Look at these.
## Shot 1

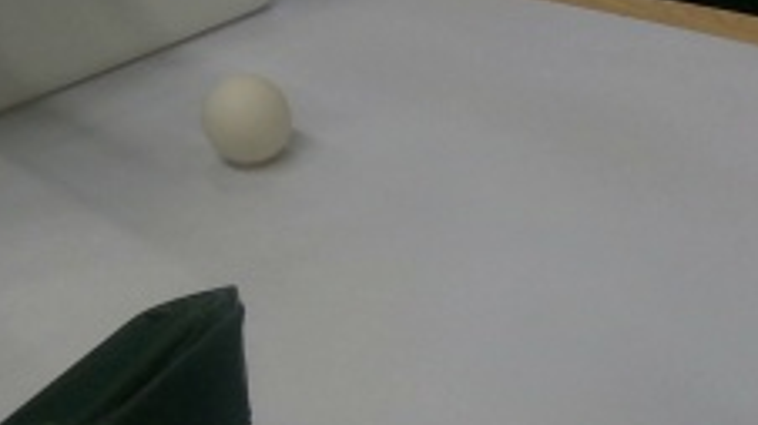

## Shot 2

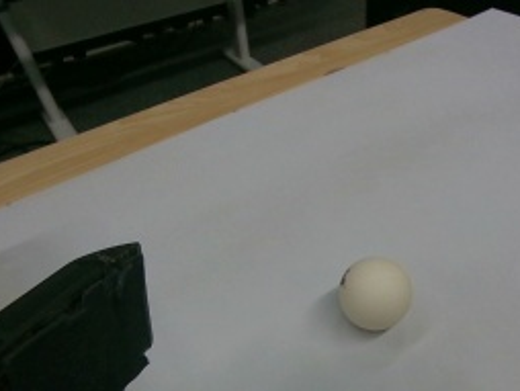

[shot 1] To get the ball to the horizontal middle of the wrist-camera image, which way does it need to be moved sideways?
Right.

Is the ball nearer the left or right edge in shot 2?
Right.

